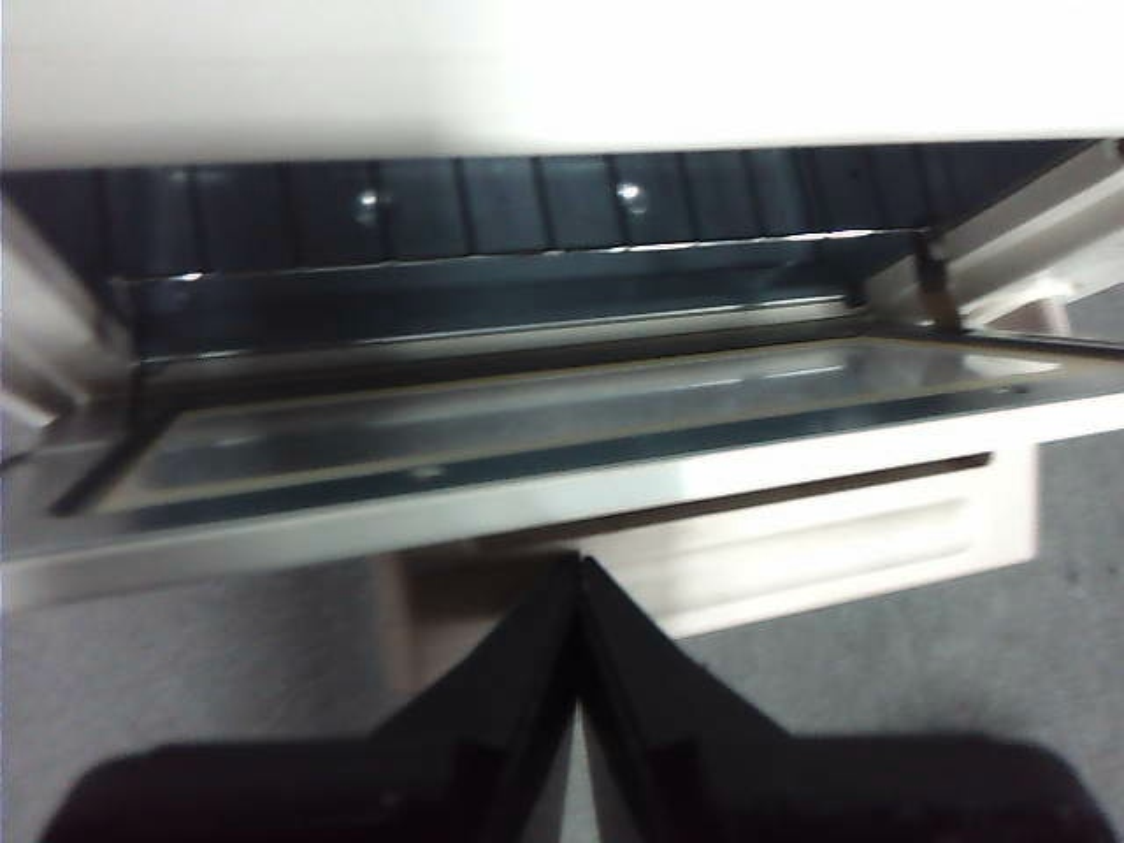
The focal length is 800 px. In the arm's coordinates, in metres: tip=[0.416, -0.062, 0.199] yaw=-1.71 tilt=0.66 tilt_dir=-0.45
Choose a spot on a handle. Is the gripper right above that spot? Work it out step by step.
Handle: at (461, 601)
Where the gripper would land: (462, 631)
Error right in the image ≈ -0.014 m
Error up in the image ≈ 0.004 m
Image right, in the arm's axes = (cos(yaw), sin(yaw)) = (cos(-1.71), sin(-1.71)) = (-0.139, -0.990)
Image up, in the arm's axes = (-sin(yaw), cos(yaw)) = (0.990, -0.139)
Move = error right × image right + error up × image up = -0.014 × (-0.139, -0.990) + 0.004 × (0.990, -0.139) = (0.006, 0.013) m
Target = tip + move = (0.416, -0.062) + (0.006, 0.013) = (0.422, -0.049) m
Length of the move = √(0.006² + 0.013²) = 0.014 m
Lined up (within 0.02 m)? 0.014 < 0.02, so yes
